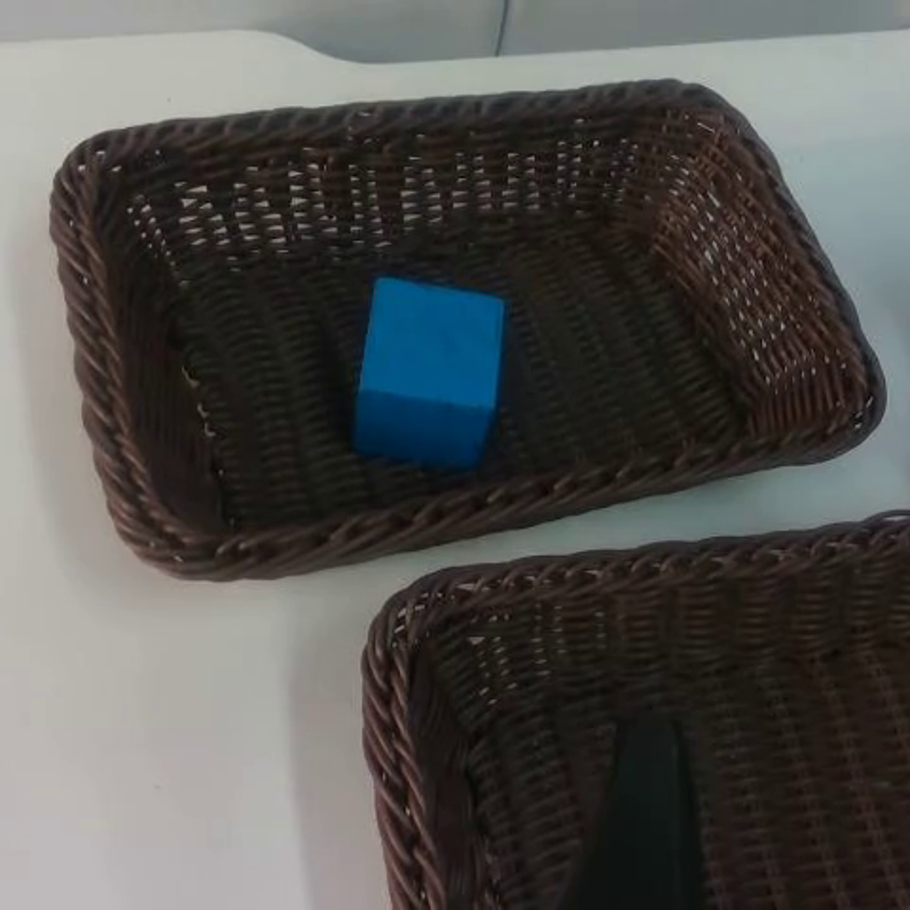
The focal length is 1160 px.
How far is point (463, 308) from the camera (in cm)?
43.4
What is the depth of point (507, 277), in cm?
51.7
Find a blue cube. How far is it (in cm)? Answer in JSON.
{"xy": [429, 370], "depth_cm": 41.9}
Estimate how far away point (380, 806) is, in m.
0.35
